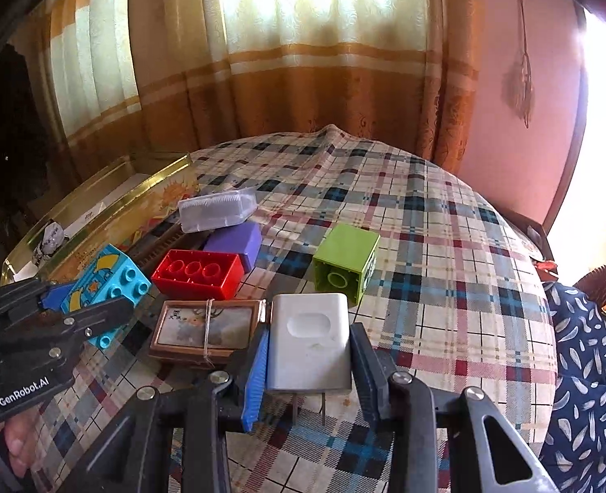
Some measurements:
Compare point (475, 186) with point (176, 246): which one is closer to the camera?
point (176, 246)
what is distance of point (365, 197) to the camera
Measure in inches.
around 9.8 inches
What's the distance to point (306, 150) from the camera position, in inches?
around 13.9 inches
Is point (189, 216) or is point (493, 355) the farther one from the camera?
point (189, 216)
